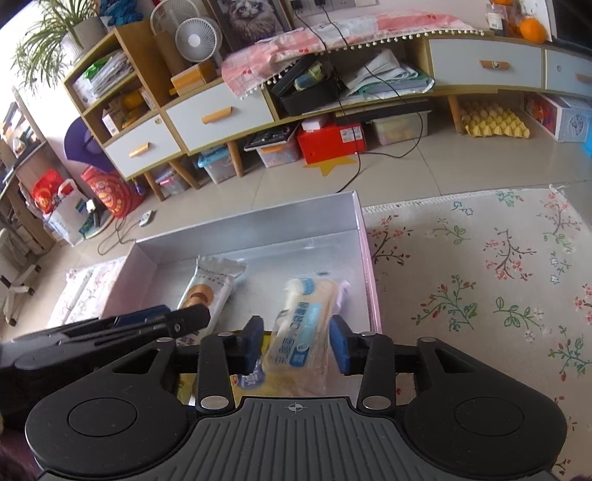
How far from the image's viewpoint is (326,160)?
0.960m

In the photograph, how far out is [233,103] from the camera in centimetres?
81.3

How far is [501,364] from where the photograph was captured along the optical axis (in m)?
0.138

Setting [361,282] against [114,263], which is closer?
[361,282]

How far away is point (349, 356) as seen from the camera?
0.090 meters

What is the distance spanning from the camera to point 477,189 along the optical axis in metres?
0.658

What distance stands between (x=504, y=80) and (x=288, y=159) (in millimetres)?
878

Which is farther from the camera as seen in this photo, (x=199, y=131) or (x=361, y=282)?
(x=199, y=131)

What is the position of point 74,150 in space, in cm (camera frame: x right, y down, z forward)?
(-106.2, -49.8, 92.7)

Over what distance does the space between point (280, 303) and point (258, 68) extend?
0.792 meters

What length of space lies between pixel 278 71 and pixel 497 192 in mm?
753

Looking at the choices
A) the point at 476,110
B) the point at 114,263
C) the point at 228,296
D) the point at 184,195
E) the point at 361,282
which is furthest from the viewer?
the point at 184,195

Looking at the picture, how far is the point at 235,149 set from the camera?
99.4 centimetres

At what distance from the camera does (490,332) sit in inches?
6.11

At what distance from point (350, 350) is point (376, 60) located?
0.931 m

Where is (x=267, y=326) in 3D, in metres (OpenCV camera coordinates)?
(-0.024, 0.058, 0.218)

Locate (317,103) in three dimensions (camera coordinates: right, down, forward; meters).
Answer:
(0.066, -0.487, 0.791)

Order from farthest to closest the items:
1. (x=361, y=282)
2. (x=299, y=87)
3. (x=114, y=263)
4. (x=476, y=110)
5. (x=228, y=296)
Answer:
(x=476, y=110)
(x=299, y=87)
(x=114, y=263)
(x=228, y=296)
(x=361, y=282)

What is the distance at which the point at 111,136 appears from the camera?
0.941 meters

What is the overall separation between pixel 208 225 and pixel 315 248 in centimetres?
10.6

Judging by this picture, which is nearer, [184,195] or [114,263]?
[114,263]

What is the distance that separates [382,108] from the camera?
781 millimetres

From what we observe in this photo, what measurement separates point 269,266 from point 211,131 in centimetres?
84.1
